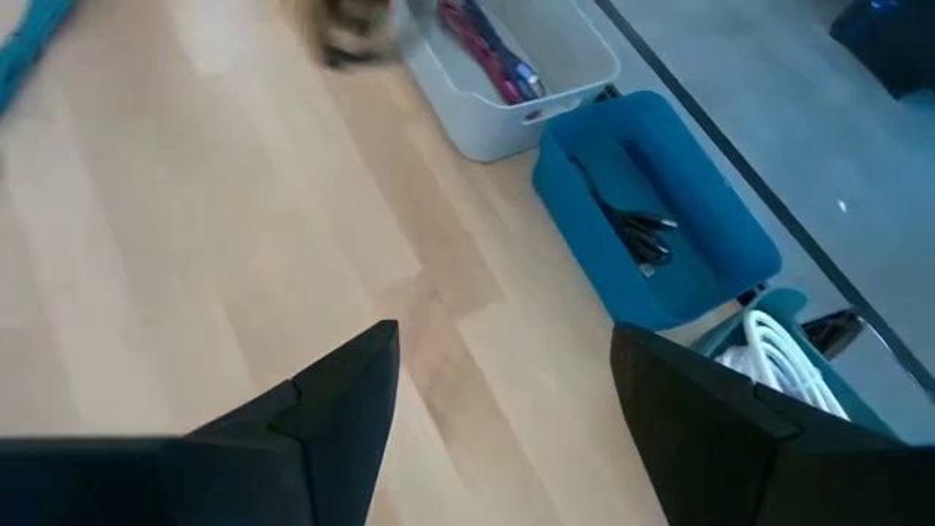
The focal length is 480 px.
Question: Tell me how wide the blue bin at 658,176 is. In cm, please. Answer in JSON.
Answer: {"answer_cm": 13.9}

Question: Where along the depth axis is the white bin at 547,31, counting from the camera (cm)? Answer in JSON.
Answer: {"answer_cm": 44.6}

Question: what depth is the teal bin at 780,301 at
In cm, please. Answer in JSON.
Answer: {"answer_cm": 34.3}

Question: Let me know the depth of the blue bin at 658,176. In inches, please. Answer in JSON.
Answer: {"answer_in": 17.3}

